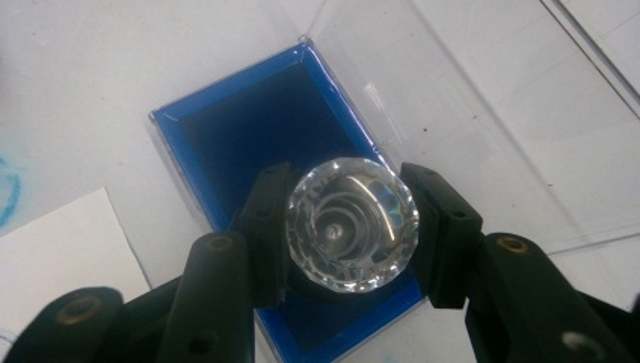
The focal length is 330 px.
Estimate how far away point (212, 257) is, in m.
0.068
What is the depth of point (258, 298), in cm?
7.8
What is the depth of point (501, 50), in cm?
19.3
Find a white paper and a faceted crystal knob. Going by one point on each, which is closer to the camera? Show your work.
White paper: pixel (65, 253), depth ≈ 14.8 cm
Faceted crystal knob: pixel (352, 212), depth ≈ 8.7 cm
Comparison: 8.7 < 14.8
Closer to the camera: faceted crystal knob
